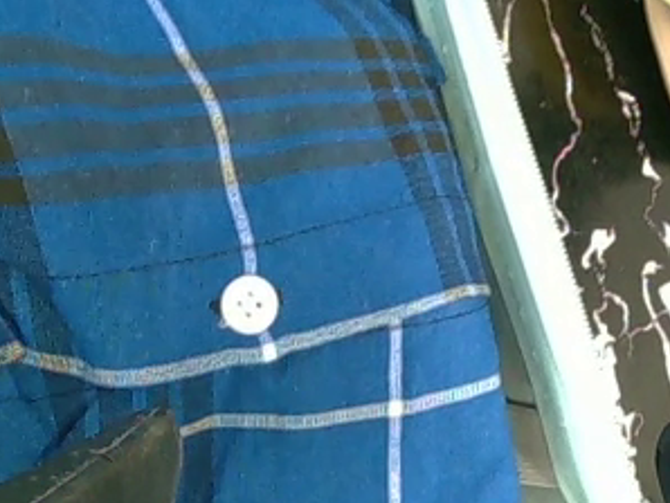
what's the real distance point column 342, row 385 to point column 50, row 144 Around 8.1 centimeters.
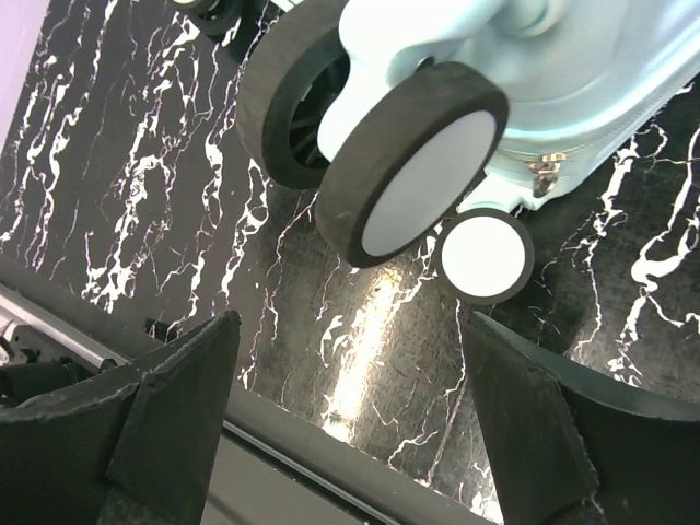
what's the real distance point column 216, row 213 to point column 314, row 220 Around 9.9 centimeters.
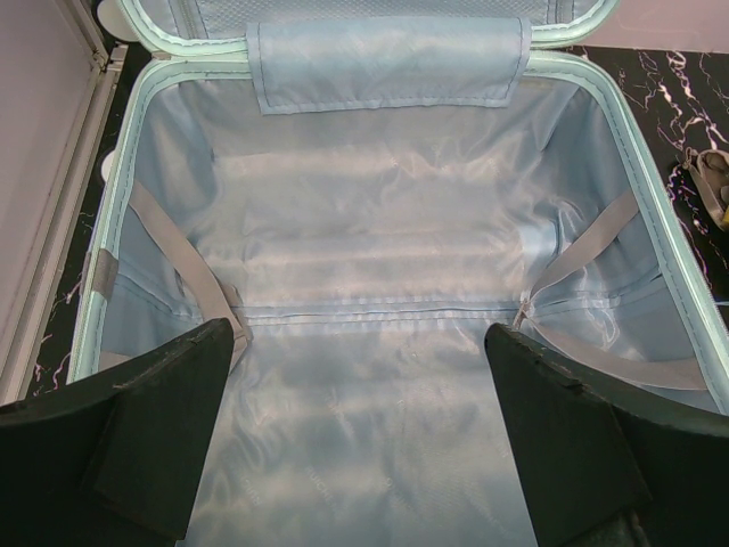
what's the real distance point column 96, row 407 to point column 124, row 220 Around 28.4 centimeters.
